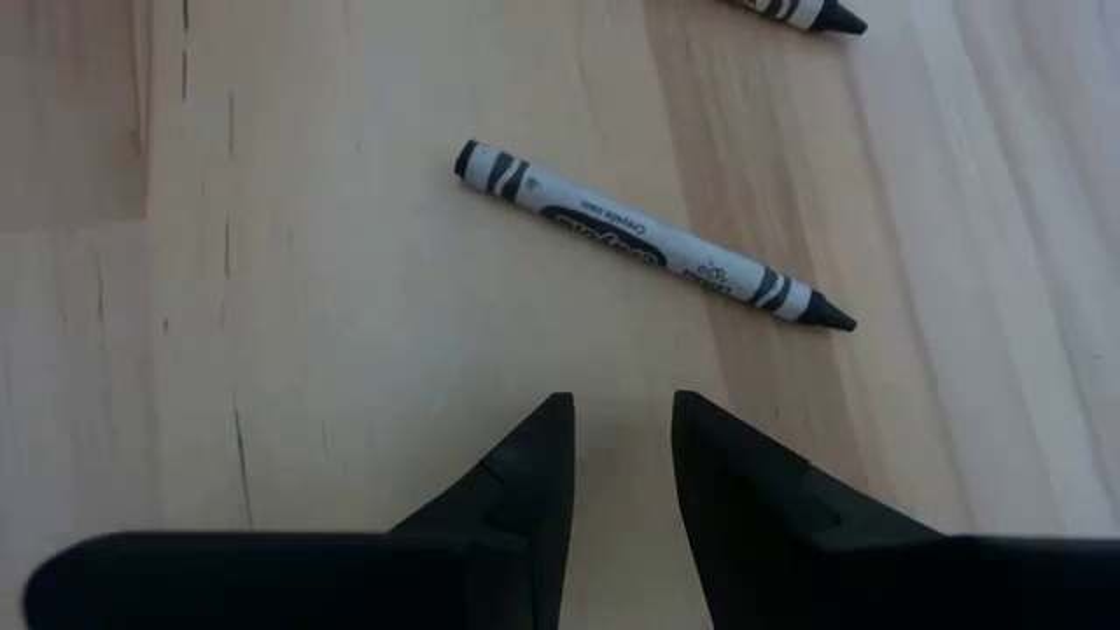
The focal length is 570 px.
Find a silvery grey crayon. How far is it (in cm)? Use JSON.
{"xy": [503, 175], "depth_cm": 11.4}
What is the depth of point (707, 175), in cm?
12.7
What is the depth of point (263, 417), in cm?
10.2
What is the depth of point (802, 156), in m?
0.132
